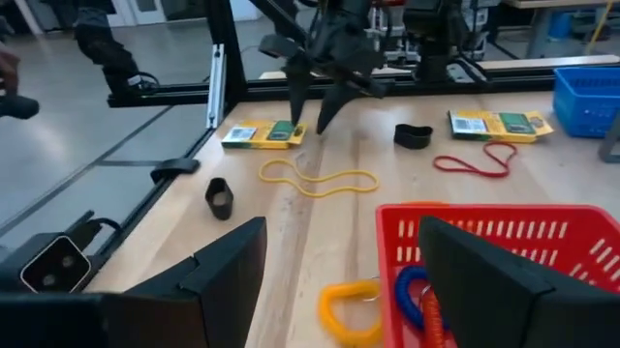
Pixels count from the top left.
Depth of point x=364, y=62 from the viewer in m? Tell me briefly.
Measured from the camera, point x=364, y=62 is 0.366 m away.
In the actual world, point x=399, y=177 is how far from point x=457, y=199 in m? Answer in a sentence.
The real-world distance between point x=399, y=177 and point x=457, y=199 is approximately 0.067 m.
What's the depth of point x=102, y=145 in this frame in m? Tell me briefly.
The z-distance from the camera to point x=102, y=145 is 2.433 m.
point x=335, y=52 vs point x=66, y=321, which is further away
Answer in a sentence.
Seen from the camera, of point x=335, y=52 and point x=66, y=321 the further one is point x=335, y=52.
How far is point x=585, y=191 from me, looking through this camera in m? Tell me briefly.
The picture puts point x=585, y=191 at a depth of 0.312 m.
Depth of point x=399, y=177 from the viewer in m? Tell me briefly.
The camera is separated from point x=399, y=177 by 0.361 m.
